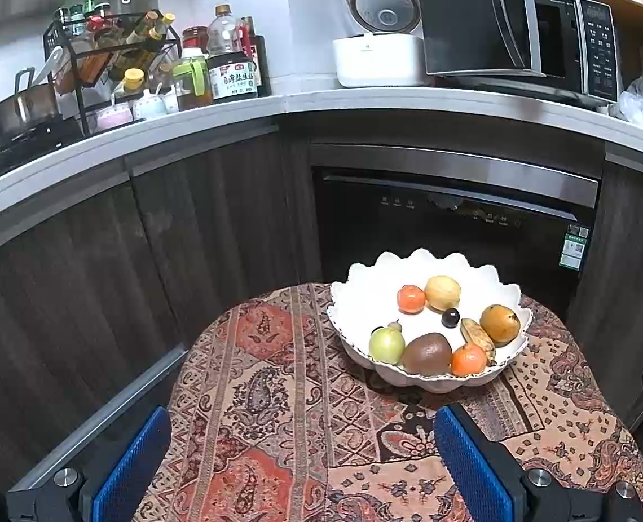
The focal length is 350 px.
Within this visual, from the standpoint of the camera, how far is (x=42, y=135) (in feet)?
1.531

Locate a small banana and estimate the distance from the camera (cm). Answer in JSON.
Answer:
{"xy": [477, 333], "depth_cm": 43.7}

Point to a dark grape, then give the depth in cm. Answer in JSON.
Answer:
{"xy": [449, 316], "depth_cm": 49.1}

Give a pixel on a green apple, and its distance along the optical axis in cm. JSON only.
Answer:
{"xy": [385, 344], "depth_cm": 42.0}

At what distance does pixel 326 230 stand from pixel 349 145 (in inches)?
8.71

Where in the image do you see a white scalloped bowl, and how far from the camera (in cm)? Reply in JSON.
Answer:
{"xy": [436, 268], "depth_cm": 56.7}

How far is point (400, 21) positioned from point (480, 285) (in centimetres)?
87.4

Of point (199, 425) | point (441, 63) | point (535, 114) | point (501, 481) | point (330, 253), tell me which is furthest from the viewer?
point (330, 253)

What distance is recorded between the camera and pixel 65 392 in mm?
389

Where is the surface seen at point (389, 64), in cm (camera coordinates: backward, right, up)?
(-78.6, 17.9, 51.4)

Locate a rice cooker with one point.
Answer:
(376, 28)

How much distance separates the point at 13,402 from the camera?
30.8 cm

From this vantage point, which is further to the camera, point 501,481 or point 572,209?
point 572,209

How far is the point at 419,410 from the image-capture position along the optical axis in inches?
14.75

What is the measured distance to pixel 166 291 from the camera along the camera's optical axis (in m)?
0.550

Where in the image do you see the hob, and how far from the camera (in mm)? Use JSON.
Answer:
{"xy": [34, 149], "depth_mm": 452}

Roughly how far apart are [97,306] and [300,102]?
54.4 centimetres

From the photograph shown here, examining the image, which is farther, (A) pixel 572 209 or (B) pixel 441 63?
(B) pixel 441 63

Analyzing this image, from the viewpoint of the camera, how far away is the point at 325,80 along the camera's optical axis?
3.069ft

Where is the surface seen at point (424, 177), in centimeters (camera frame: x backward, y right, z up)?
(-64.9, 20.1, 16.6)

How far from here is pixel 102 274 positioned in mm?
436

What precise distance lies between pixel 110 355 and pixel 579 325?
0.883m

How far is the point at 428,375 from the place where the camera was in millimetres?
392
